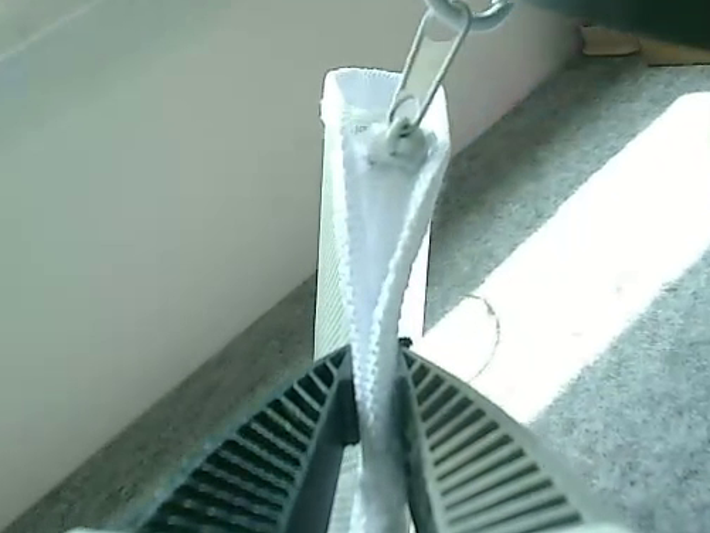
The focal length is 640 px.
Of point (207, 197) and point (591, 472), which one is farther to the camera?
point (207, 197)

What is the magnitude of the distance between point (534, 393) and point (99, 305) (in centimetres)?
28.1

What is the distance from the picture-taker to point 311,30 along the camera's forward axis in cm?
44.4

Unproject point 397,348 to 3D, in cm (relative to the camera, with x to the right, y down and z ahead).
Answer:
(0.9, 1.7, 13.0)

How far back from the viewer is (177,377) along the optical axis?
0.468 m

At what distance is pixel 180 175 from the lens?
429mm

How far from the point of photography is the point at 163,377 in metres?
0.462

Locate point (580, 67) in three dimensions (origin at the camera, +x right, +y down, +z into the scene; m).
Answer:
(0.210, -0.186, 0.590)

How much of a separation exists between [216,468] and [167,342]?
0.377 metres

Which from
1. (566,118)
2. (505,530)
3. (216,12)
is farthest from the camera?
(566,118)

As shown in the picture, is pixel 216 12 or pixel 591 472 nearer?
pixel 591 472

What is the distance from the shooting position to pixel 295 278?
494 mm

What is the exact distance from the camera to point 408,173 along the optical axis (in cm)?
15.2

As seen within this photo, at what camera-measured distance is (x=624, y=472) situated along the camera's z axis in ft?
0.863

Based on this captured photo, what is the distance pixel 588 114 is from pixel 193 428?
1.260 feet

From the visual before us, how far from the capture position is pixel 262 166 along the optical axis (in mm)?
456

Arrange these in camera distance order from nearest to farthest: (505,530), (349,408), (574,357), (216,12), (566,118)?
(505,530) < (349,408) < (574,357) < (216,12) < (566,118)

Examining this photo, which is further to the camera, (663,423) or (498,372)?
(498,372)

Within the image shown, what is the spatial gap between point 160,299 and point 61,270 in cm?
6.5

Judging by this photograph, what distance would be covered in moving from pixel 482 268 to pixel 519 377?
10.4 centimetres

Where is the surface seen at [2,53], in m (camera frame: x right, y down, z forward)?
(-0.191, -0.115, 0.354)

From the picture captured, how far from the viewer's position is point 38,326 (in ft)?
1.351

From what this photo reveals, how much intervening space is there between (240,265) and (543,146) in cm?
25.5
